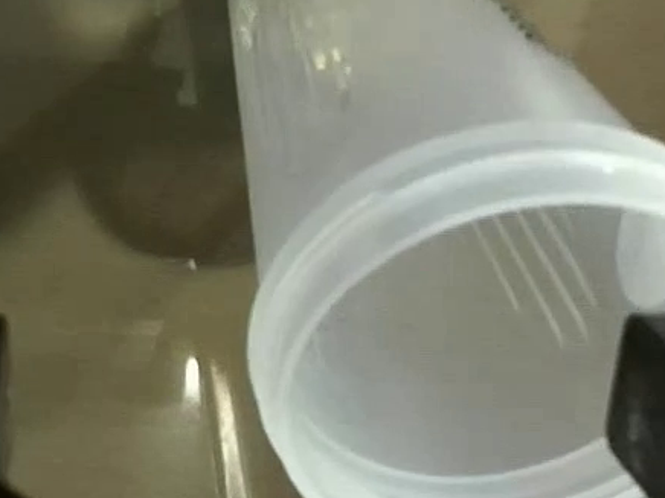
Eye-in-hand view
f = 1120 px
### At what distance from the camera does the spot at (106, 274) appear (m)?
0.401

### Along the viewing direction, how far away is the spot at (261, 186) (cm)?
23.6

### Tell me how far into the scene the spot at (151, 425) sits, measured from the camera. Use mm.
446

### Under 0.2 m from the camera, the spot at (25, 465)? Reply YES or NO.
NO

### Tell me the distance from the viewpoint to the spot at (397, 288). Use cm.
27.2

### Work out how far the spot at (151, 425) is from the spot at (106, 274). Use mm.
77

